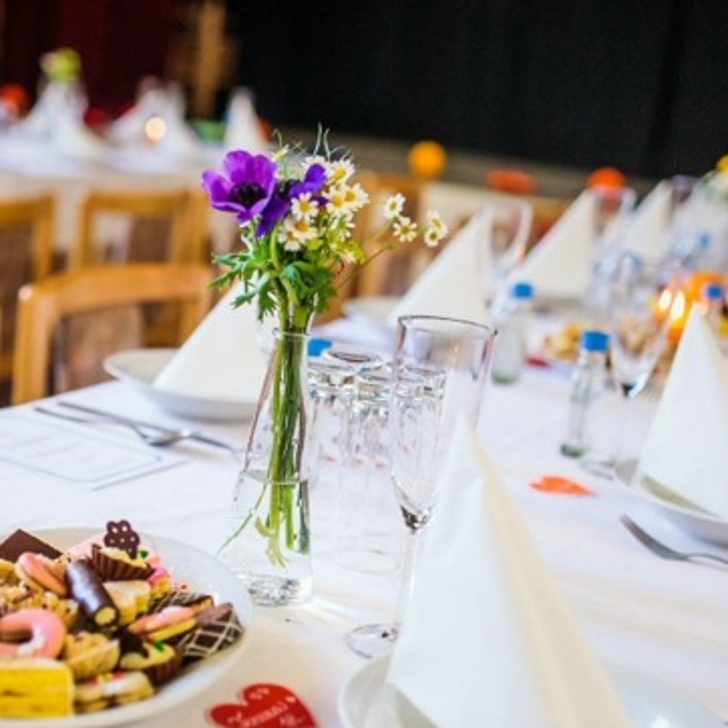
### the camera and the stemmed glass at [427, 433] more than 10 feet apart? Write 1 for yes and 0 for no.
0

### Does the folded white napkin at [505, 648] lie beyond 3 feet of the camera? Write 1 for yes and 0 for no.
1

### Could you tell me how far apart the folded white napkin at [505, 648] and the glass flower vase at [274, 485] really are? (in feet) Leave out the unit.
0.9

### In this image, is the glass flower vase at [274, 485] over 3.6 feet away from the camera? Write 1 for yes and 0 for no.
1

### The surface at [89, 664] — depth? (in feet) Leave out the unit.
3.9

